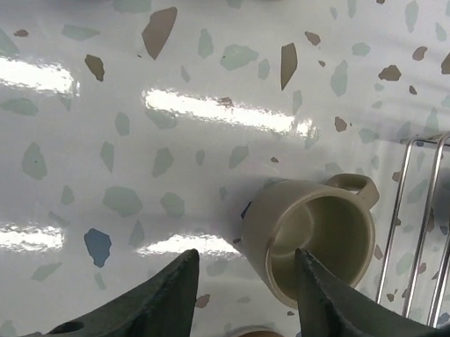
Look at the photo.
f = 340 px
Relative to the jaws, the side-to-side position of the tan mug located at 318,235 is 0.04 m to the right.
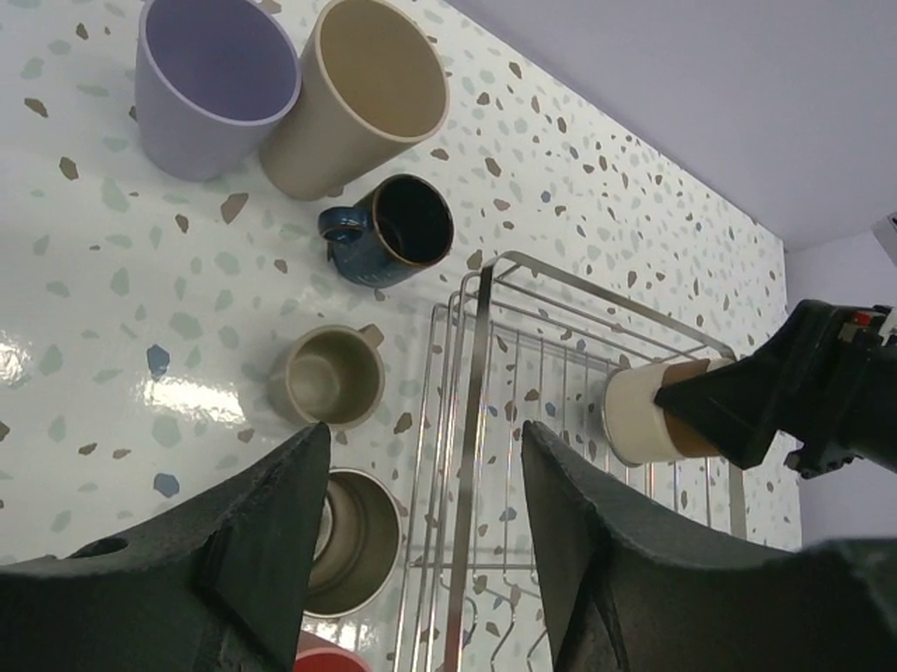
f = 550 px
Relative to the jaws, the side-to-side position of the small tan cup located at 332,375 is 0.08 m to the left.
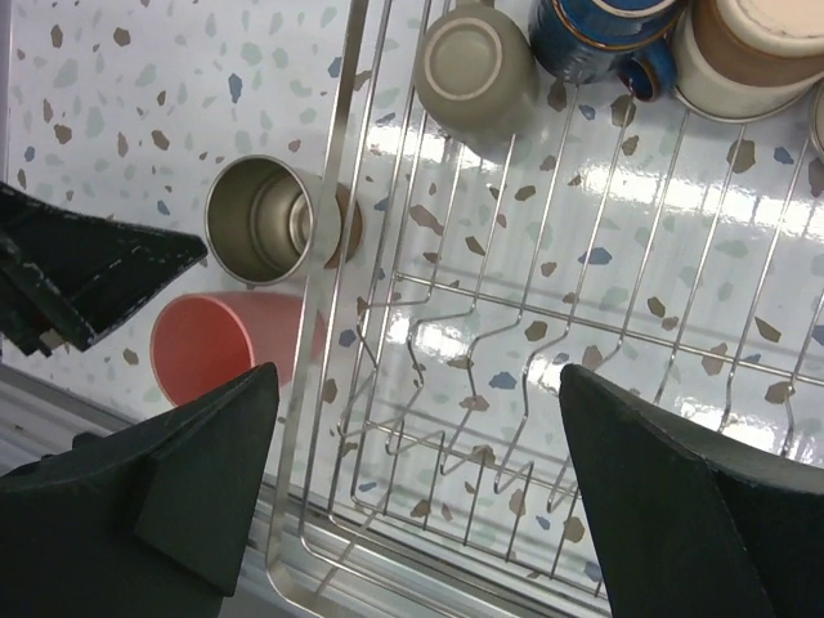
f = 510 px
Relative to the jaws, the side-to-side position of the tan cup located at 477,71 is 0.03 m to the right.
